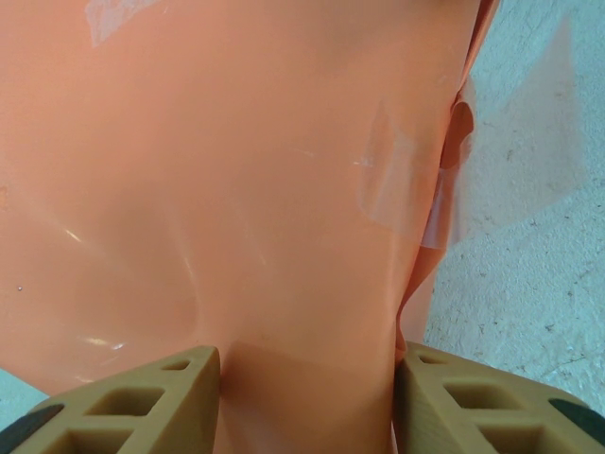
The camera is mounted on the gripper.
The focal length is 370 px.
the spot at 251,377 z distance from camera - 87 mm
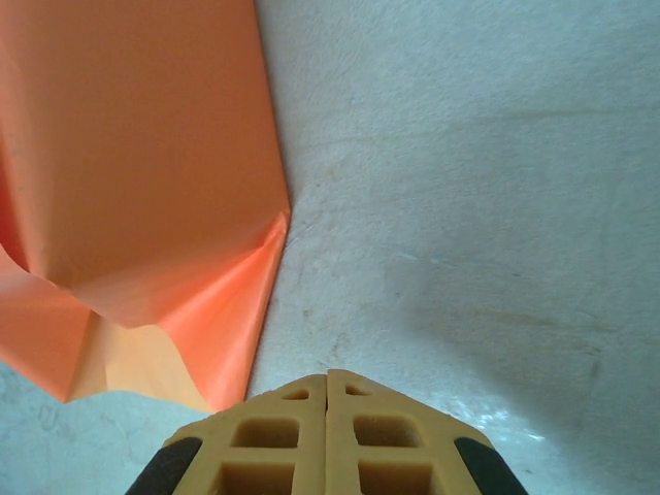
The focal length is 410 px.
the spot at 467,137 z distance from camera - 93 mm
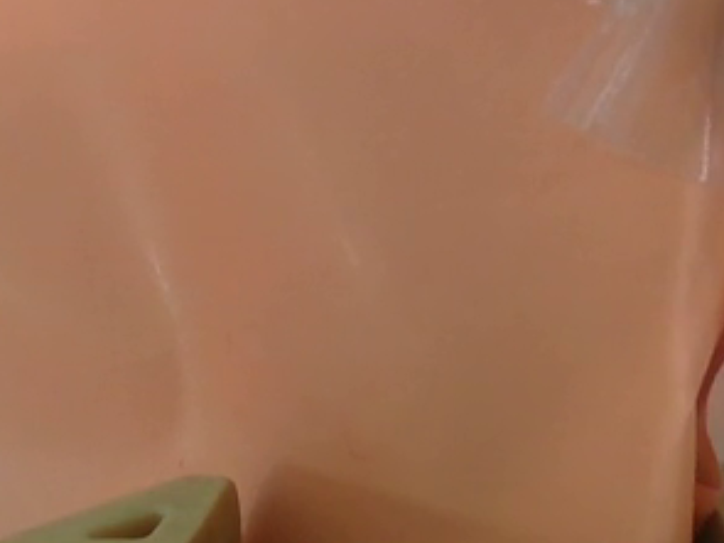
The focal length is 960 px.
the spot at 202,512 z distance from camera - 86 mm
